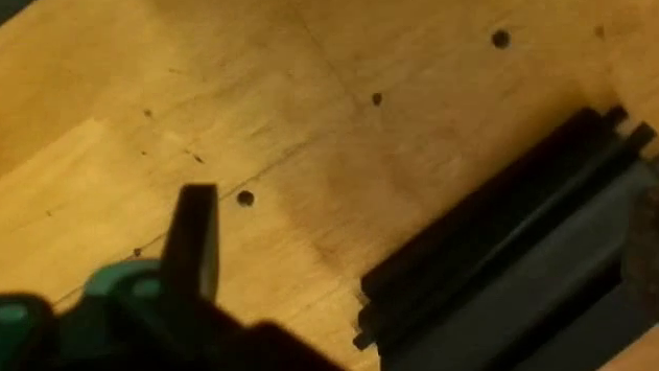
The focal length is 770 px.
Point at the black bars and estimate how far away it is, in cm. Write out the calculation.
Pixel: (496, 279)
Edge pixels: (473, 192), (602, 363)
Apparent size = √((602 - 473)² + (363 - 192)²) = 214 px
Actual size ≈ 11.0 cm
Distance from the camera = focal length × actual size / apparent size = 770 × 11.0 / 214 = 39.6 cm
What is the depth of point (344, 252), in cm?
42.3
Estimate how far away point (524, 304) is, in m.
0.406
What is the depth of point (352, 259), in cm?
42.4
